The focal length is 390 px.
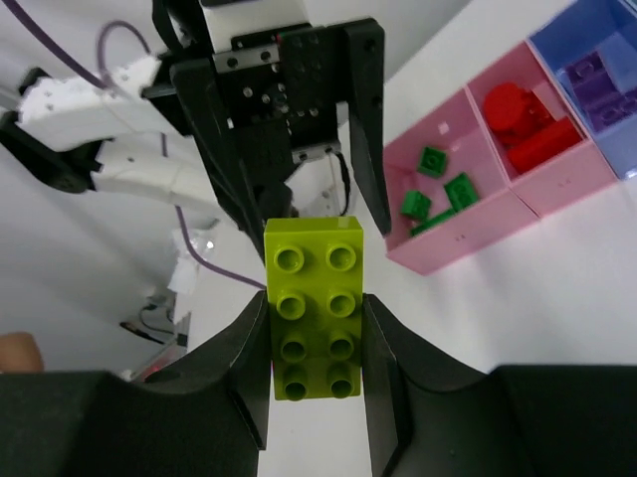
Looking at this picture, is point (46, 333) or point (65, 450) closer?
point (65, 450)

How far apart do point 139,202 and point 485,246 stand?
0.918 metres

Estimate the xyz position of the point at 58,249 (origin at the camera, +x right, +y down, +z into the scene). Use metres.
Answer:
(-0.788, 0.019, 1.142)

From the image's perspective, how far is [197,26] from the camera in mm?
268

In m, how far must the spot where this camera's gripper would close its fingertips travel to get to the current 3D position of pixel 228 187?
0.123

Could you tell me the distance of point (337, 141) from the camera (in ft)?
0.955

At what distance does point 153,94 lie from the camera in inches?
13.33

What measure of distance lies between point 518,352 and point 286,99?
0.312 m

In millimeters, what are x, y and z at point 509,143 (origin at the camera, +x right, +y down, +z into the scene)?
(202, -110, 430)

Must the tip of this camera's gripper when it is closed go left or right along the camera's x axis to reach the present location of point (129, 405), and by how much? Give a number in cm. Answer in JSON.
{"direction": "left", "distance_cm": 1.8}

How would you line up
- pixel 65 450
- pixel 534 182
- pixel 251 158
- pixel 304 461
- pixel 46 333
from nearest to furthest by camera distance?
pixel 65 450
pixel 251 158
pixel 534 182
pixel 304 461
pixel 46 333

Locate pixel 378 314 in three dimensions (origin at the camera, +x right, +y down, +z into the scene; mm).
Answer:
(16, 21, 116)

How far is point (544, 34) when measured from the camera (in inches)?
16.00

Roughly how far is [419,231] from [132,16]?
635 mm

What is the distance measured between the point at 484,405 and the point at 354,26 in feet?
0.756

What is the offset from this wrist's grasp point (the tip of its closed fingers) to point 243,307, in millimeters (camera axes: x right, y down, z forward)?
(-162, 107, 634)

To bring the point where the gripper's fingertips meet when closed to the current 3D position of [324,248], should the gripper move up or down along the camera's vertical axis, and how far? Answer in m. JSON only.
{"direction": "up", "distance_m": 0.020}

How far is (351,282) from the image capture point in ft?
0.423

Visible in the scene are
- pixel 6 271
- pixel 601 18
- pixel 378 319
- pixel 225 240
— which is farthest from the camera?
pixel 6 271

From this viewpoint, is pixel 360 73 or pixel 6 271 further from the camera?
pixel 6 271

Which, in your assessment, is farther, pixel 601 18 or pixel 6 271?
pixel 6 271

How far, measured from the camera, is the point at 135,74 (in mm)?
367

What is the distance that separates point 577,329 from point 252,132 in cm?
32.0

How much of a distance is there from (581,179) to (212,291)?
76.8 centimetres

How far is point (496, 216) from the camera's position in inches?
15.47

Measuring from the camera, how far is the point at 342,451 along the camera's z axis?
0.475m

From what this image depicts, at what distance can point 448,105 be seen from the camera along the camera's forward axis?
47.3cm
